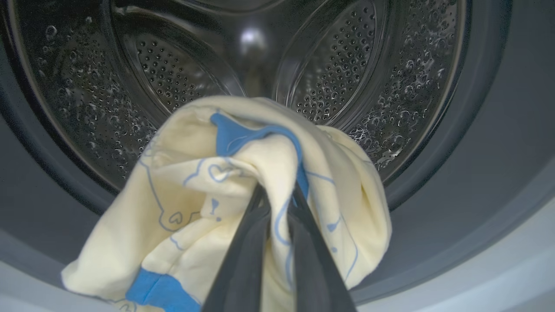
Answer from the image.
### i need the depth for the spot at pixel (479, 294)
15.8 centimeters.

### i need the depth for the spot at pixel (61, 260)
13.0 centimeters.

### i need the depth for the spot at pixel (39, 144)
13.8 centimeters.

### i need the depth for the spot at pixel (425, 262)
13.5 centimeters.

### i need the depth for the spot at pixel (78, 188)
15.8 centimeters.

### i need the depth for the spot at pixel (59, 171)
14.8 centimeters.

